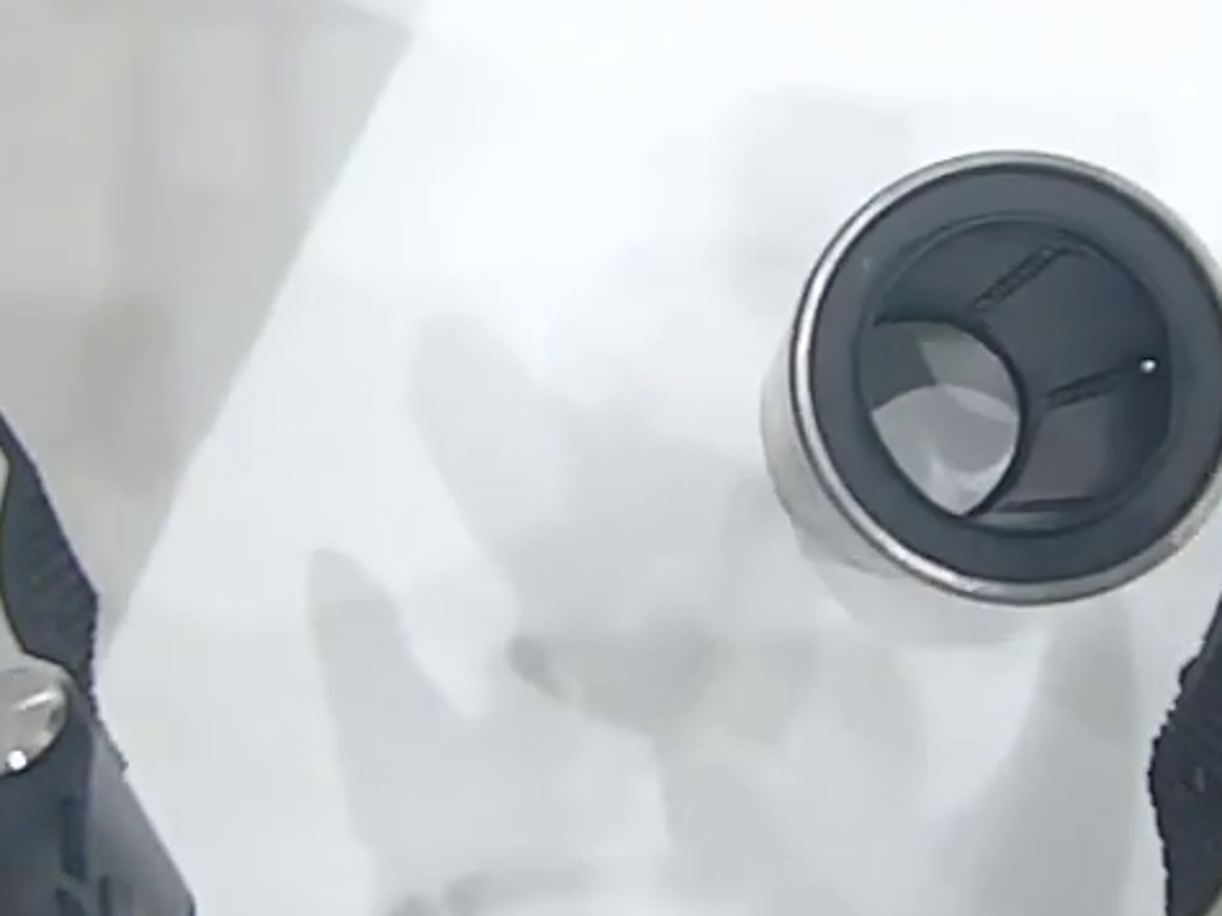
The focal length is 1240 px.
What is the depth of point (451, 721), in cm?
20.3
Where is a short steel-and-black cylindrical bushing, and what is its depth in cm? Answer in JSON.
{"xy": [1053, 451], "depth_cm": 16.0}
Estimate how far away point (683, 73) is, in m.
0.216
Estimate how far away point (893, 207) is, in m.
0.142
